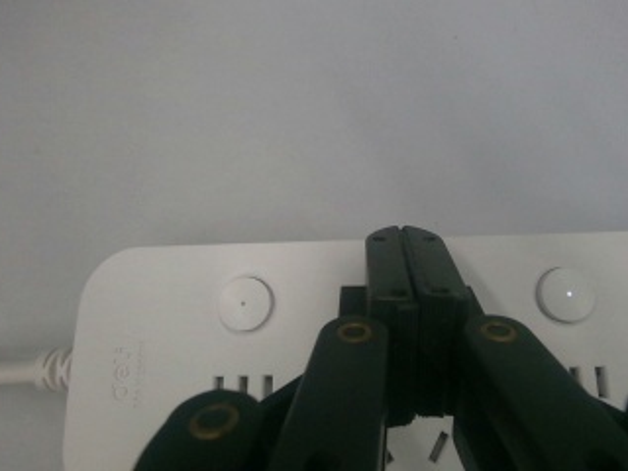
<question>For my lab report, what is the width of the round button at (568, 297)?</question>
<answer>approx. 1.4 cm</answer>
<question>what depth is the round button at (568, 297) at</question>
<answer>approx. 11.0 cm</answer>
